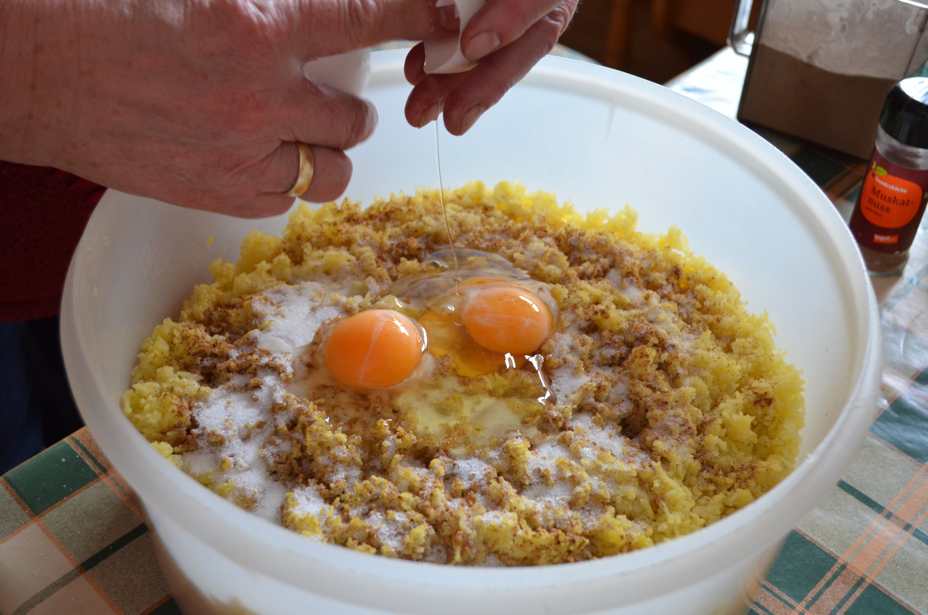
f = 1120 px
Looking through the camera, pixel (890, 486) is about 18.3 inches away.
The gold wedding ring appears at a camera distance of 16.1 inches.
Between pixel (83, 113) and pixel (901, 371), the object deeper in the scene is pixel (901, 371).
The egg yolk at (373, 349) has a depth from the camera of 18.1 inches.
Measured from the camera, the yellow potato mass is 17.6 inches away.
